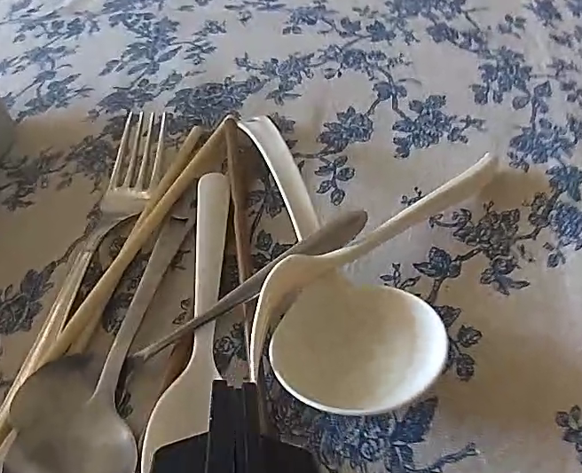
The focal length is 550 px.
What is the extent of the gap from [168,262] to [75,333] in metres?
0.047

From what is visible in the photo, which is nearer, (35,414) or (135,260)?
(35,414)

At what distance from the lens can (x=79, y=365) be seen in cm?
18.1

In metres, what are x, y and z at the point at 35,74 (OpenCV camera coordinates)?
(-0.177, -0.117, 0.346)

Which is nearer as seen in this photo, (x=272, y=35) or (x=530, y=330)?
(x=530, y=330)

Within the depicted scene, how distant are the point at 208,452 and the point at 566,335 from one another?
14.6 centimetres

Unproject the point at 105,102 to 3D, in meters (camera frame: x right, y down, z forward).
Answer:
(-0.109, -0.081, 0.306)

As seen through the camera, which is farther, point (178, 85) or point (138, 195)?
point (178, 85)

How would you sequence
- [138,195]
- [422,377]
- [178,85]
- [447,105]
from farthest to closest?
[178,85] → [447,105] → [138,195] → [422,377]

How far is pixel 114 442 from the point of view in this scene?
0.165m

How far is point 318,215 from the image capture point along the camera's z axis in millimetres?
229

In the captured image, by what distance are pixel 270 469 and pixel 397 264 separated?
0.427 feet

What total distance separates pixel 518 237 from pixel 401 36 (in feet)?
0.560

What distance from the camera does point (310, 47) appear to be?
1.062ft

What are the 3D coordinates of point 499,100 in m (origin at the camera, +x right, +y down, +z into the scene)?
(0.114, -0.074, 0.276)

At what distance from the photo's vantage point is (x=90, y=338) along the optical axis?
19.7 cm

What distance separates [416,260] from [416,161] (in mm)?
58

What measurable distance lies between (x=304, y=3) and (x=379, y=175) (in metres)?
0.192

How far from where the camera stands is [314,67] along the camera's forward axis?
0.308 meters

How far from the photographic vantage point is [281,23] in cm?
34.7

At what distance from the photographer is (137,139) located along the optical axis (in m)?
0.275

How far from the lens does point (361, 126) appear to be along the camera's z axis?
0.878 feet

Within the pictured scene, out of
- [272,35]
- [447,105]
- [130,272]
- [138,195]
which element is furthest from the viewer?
[272,35]
